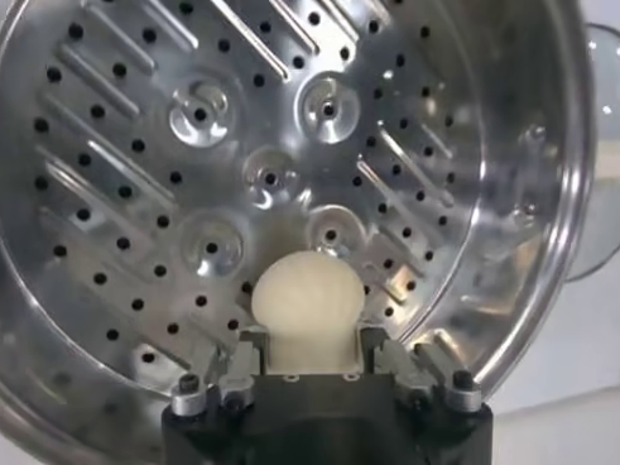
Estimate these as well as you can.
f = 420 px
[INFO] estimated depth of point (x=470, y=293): 10.6 in
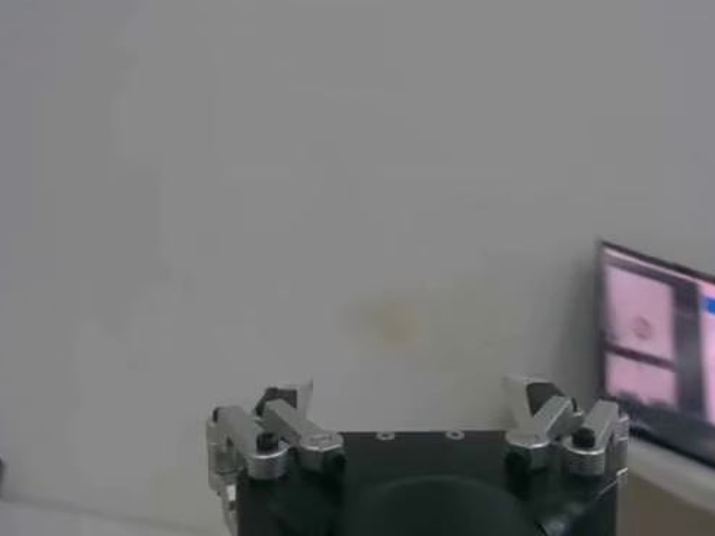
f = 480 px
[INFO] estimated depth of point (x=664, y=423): 23.8 in
